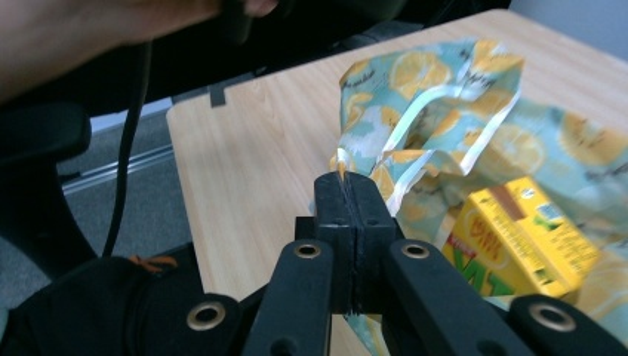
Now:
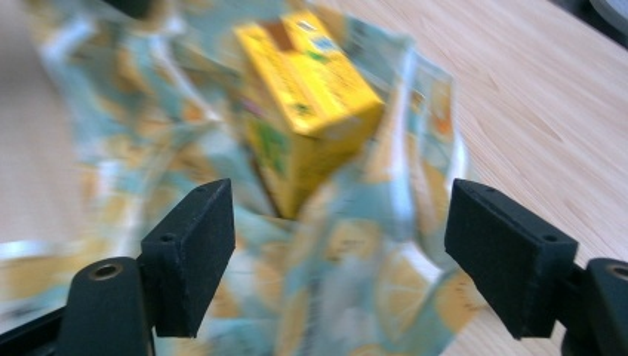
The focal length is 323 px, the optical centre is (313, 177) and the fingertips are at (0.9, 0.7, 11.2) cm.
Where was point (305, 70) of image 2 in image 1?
[537, 235]
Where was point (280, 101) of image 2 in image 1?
[524, 267]
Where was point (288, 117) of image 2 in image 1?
[534, 284]
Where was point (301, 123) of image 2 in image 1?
[547, 291]
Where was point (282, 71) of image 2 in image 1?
[516, 236]
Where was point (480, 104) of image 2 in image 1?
out of view
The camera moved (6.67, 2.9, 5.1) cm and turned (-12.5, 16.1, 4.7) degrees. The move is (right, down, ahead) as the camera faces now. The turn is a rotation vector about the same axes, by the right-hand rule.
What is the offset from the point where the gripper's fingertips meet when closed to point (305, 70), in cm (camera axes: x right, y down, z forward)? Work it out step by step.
Match in image 1: (537, 235)
Lens distortion: small
Without the rotation = (537, 235) rotated by (12.5, -16.1, -4.7) degrees = (421, 148)
Parallax in x = 421 - 305 = 116 px
Pixels from centre = 421 - 313 = 108 px
Depth = (focal length · move right - pixels from centre · move ahead) / parallax = (323 · 6.67 - 108 · 5.1) / 116 = (2154.41 - 550.8) / 116 = 1603.61 / 116 = 13.8 cm
Right of the camera = (x - centre x) · depth / focal length = (305 - 313) · 13.8 / 323 = -0.3 cm
Down from the camera = (y - centre y) · depth / focal length = (70 - 177) · 13.8 / 323 = -4.6 cm
From the fingertips = (right, down, depth) - fingertips = (-0.3, -4.6, 13.8) - (0.9, 0.7, 11.2) = (-1.2, -5.3, 2.6) cm
Is that point where the fingertips would close? no
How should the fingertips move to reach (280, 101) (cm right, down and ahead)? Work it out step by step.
Match in image 1: (524, 267)
Lens distortion: small
Without the rotation = (524, 267) rotated by (12.5, -16.1, -4.7) degrees = (411, 176)
Parallax in x = 411 - 280 = 131 px
Pixels from centre = 411 - 313 = 98 px
Depth = (focal length · move right - pixels from centre · move ahead) / parallax = (323 · 6.67 - 98 · 5.1) / 131 = (2154.41 - 499.8) / 131 = 1654.61 / 131 = 12.6 cm
Right of the camera = (x - centre x) · depth / focal length = (280 - 313) · 12.6 / 323 = -1.3 cm
Down from the camera = (y - centre y) · depth / focal length = (101 - 177) · 12.6 / 323 = -3.0 cm
From the fingertips = (right, down, depth) - fingertips = (-1.3, -3.0, 12.6) - (0.9, 0.7, 11.2) = (-2.2, -3.7, 1.4) cm
Is that point where the fingertips would close? no
